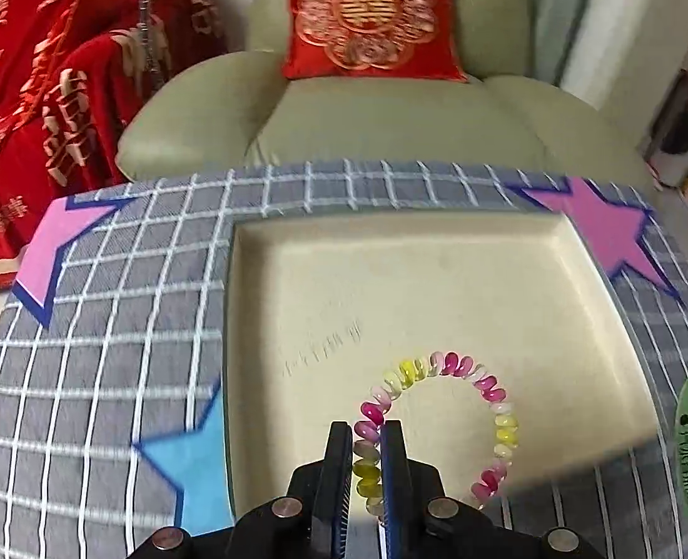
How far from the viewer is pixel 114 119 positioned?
0.627 m

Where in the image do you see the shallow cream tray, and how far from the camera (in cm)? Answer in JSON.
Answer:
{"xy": [426, 294], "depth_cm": 28.2}

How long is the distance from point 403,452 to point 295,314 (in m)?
0.180

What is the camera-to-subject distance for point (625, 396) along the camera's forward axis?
230mm

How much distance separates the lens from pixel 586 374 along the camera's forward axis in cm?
24.6

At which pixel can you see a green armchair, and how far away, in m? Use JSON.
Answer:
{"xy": [376, 94], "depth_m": 0.704}

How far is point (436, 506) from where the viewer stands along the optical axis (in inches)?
2.78

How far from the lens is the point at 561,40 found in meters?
0.876

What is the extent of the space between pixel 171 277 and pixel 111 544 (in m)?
0.204

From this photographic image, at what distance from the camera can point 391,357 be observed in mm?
249

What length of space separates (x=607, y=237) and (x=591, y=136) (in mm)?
400

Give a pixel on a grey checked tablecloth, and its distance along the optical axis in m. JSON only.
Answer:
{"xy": [101, 382], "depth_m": 0.232}

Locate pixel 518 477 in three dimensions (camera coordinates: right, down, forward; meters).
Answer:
(0.109, 0.122, 0.200)

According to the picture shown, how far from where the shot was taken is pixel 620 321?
246 mm

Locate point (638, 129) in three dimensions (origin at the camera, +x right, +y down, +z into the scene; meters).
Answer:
(0.946, -0.542, 0.932)

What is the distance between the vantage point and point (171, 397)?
0.229m

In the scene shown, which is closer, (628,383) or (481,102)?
(628,383)

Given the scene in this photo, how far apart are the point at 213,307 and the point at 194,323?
1.9 centimetres

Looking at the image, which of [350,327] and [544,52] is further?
[544,52]

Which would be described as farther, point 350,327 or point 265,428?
point 350,327
